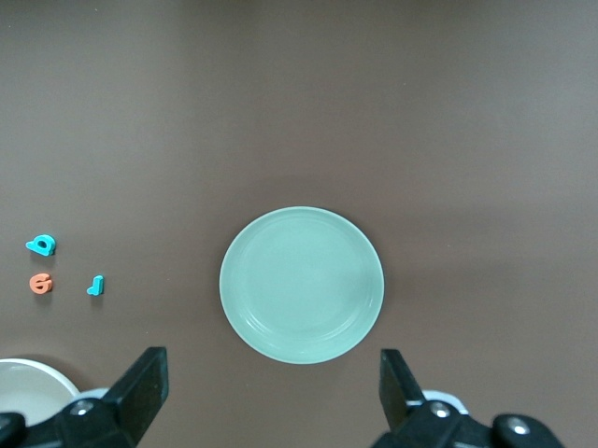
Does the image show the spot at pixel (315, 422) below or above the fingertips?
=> below
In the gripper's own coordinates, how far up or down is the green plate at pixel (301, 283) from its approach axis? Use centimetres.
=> down by 4.7
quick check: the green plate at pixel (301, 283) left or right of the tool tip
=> right
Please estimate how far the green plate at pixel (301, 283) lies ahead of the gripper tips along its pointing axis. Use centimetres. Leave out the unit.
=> 28.9
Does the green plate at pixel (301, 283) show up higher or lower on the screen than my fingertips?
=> higher
